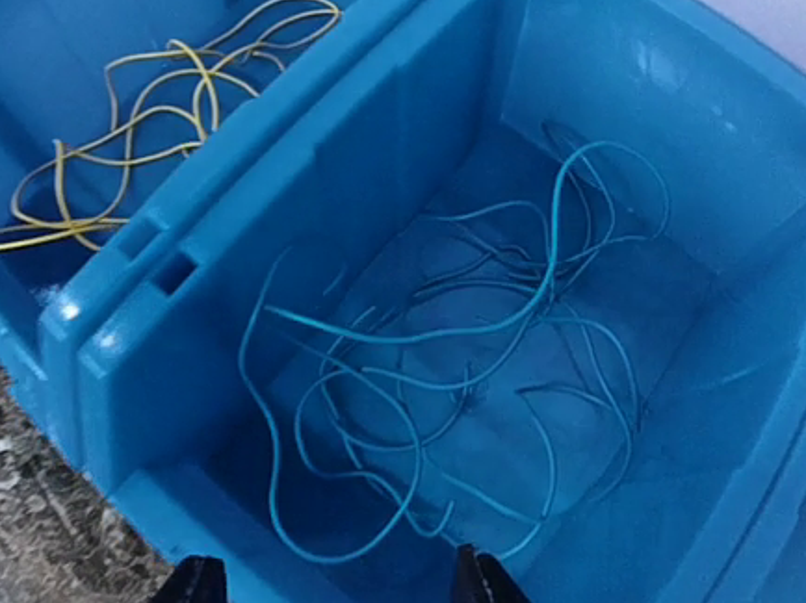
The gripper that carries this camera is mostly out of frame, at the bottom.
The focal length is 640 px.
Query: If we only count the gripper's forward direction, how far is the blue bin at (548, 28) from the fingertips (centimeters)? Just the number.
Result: 17.3
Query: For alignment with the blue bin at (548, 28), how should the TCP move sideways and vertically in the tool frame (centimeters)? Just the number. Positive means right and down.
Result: (7.8, -7.2)
